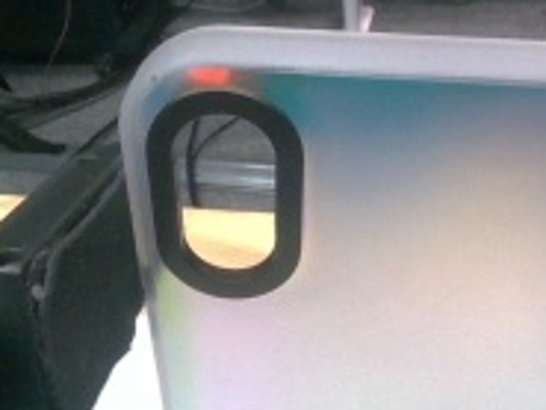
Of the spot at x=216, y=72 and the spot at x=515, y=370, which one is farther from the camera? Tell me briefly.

That would be the spot at x=515, y=370.

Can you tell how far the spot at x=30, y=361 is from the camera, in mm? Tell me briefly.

About 72 mm.

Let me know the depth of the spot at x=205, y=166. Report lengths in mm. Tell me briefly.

That's 1443 mm.

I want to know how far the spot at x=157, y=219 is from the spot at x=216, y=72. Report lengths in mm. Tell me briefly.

I get 21 mm.

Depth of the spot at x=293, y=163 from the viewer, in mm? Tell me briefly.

That's 73 mm.

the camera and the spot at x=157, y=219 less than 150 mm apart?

Yes.

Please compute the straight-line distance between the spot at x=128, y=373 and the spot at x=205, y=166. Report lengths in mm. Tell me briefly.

I'd say 1130 mm.

